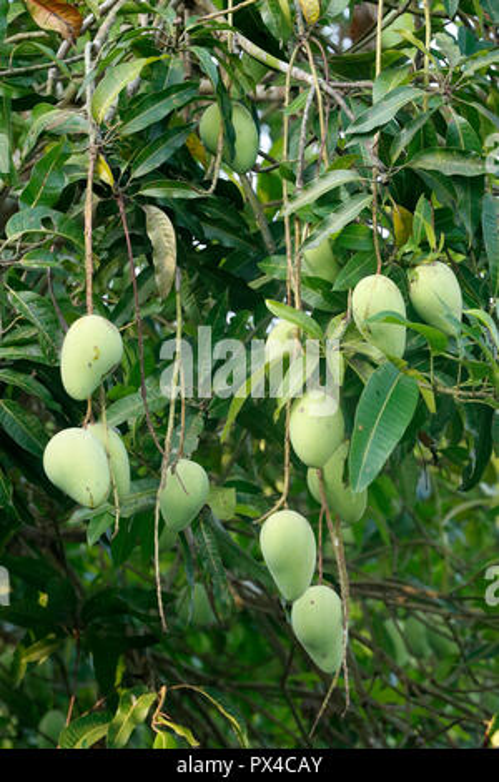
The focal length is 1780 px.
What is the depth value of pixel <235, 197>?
Around 2.76 m
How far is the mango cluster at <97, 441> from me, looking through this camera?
Around 2.13 m
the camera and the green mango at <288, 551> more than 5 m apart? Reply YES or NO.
NO
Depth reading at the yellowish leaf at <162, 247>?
Around 2.41 m
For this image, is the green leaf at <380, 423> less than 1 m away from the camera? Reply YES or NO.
NO
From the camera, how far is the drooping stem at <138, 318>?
Around 2.28 m
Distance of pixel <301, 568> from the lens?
Around 2.15 m
